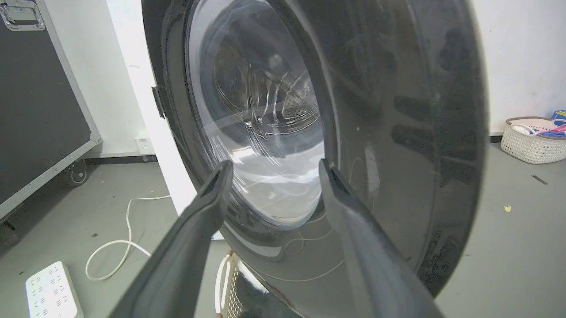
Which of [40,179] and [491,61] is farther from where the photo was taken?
[491,61]

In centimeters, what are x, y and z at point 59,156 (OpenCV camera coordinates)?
(-93.9, 0.6, 87.4)

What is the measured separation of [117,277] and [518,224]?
128.5 centimetres

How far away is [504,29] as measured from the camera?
2.791 feet

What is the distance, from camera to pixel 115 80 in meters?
0.960

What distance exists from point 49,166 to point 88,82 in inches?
16.00

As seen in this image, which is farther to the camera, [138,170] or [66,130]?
[138,170]

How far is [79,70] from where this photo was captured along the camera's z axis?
3.051ft

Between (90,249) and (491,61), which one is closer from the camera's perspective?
(90,249)

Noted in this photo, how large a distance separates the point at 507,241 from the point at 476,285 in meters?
0.230

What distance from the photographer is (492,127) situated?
108.8 cm

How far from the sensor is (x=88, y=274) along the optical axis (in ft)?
2.020

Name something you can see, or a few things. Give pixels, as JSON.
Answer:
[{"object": "door", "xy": [389, 132]}]

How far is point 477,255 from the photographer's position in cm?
60.5

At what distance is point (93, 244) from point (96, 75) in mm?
736

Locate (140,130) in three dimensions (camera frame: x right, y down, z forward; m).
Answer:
(-0.713, -0.124, 1.085)

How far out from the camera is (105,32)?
0.862m

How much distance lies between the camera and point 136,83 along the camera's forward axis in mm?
422
